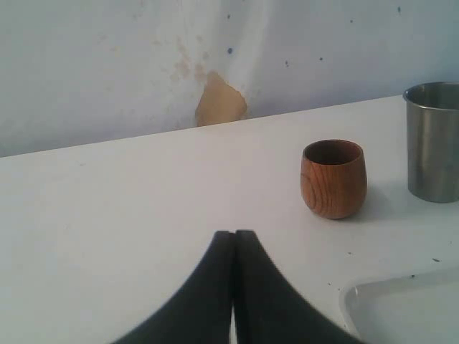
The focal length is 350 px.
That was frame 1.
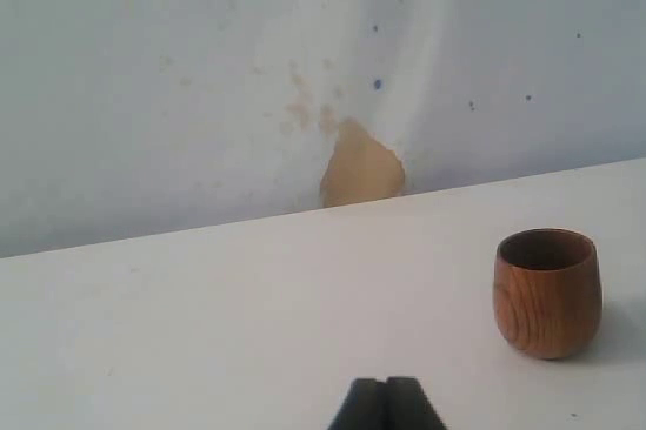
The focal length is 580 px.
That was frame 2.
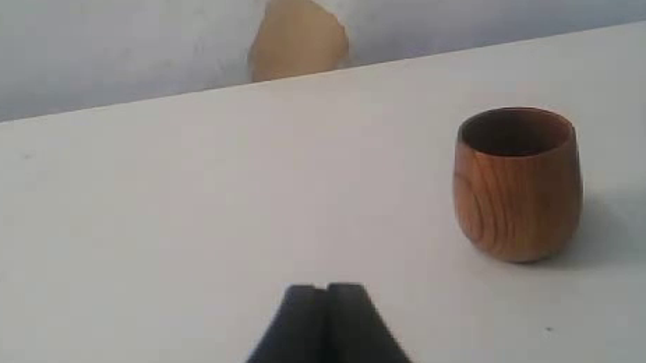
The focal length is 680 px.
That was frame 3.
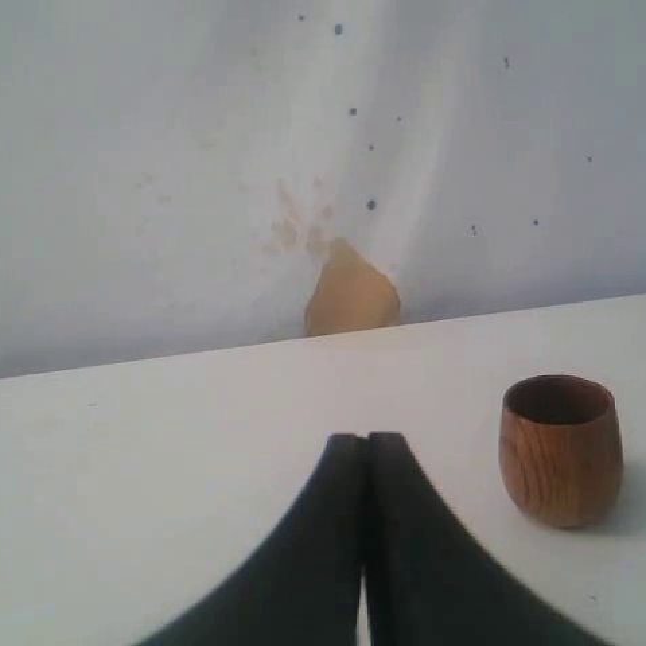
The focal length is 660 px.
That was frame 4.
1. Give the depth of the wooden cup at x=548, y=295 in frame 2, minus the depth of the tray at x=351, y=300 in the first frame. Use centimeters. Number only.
6.6
